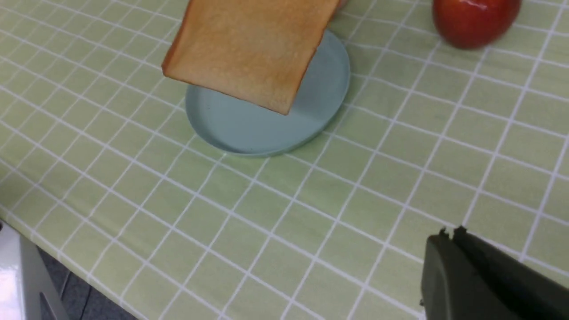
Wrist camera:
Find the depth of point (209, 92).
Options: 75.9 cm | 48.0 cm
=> 48.0 cm
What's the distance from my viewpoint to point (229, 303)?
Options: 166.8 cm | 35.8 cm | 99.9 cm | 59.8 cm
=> 35.8 cm
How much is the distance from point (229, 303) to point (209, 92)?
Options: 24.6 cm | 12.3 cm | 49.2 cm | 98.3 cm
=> 24.6 cm
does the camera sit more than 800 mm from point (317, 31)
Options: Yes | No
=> No
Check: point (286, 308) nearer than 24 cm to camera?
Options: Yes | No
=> No
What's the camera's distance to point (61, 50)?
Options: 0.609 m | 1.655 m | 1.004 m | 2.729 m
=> 0.609 m
